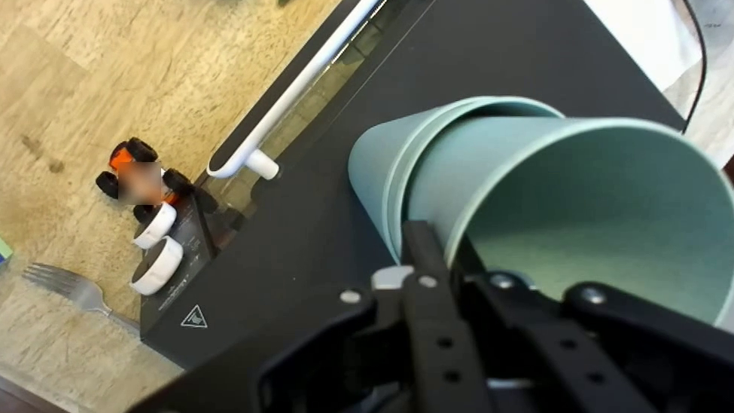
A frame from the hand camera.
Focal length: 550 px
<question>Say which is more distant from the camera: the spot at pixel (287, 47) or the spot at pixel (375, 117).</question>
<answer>the spot at pixel (287, 47)</answer>
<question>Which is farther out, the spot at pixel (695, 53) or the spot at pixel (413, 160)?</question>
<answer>the spot at pixel (695, 53)</answer>
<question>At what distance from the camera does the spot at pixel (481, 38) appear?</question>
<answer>35.5 centimetres</answer>
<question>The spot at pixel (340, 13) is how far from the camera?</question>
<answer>32.9 centimetres</answer>
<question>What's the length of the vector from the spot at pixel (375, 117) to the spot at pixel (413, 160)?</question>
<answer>14.2 centimetres</answer>
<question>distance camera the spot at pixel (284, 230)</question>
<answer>34.6 centimetres</answer>
